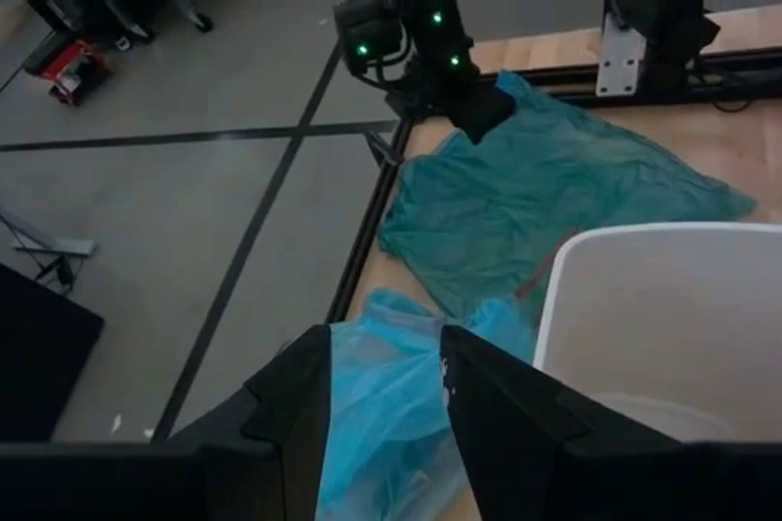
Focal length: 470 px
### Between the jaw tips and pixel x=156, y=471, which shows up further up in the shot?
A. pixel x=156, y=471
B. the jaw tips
B.

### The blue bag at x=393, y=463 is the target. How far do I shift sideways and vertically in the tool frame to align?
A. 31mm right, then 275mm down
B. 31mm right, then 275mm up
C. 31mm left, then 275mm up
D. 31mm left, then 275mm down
A.

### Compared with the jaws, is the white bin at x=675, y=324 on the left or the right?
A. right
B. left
A.

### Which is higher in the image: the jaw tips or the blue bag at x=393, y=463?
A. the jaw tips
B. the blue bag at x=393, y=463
A.

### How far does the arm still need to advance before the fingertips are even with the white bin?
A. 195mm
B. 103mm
A.

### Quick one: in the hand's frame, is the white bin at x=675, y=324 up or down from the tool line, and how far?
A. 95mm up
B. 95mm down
B.

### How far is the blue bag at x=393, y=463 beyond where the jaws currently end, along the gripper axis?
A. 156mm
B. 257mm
B.

